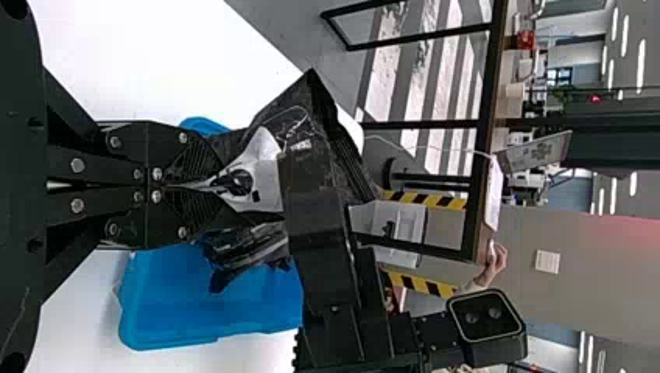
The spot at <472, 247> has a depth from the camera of 114.9cm.
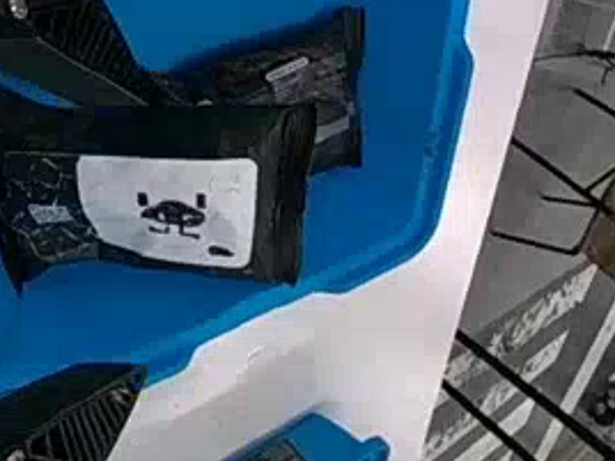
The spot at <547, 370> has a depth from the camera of 414.6cm.
